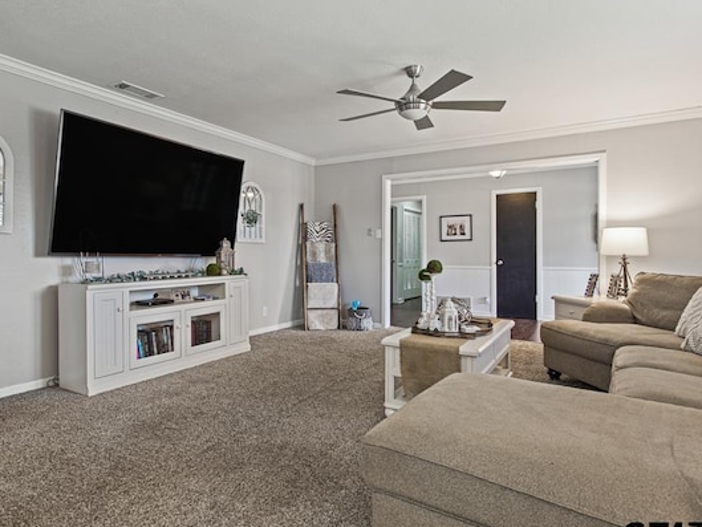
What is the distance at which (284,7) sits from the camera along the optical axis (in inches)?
96.7

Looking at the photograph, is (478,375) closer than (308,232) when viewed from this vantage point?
Yes

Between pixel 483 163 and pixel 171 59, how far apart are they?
145 inches

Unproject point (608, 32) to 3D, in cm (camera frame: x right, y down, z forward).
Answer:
(161, -145, 282)

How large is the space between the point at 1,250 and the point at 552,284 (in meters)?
6.78

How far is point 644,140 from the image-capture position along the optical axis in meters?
4.61

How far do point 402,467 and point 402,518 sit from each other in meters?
0.16

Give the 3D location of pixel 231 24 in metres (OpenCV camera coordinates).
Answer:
(-0.73, -1.45, 2.62)

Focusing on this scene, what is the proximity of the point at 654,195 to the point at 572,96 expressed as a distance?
4.87 ft

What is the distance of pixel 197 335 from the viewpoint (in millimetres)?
4051

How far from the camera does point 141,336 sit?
3.54 meters

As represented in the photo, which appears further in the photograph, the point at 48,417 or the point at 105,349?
the point at 105,349

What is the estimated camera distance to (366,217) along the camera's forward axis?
20.2ft

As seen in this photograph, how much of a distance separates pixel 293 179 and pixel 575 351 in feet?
13.7

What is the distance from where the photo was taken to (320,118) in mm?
4486

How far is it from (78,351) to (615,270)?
510 cm

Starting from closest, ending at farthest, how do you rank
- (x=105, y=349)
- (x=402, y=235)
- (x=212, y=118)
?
(x=105, y=349) → (x=212, y=118) → (x=402, y=235)

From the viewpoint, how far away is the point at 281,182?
5887 mm

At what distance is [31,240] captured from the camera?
3198 mm

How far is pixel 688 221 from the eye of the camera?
447 centimetres

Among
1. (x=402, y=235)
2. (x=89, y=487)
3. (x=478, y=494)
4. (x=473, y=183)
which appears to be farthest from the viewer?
(x=402, y=235)

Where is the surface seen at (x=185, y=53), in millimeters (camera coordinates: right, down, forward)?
(-1160, -1462, 2990)

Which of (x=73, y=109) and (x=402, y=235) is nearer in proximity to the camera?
(x=73, y=109)
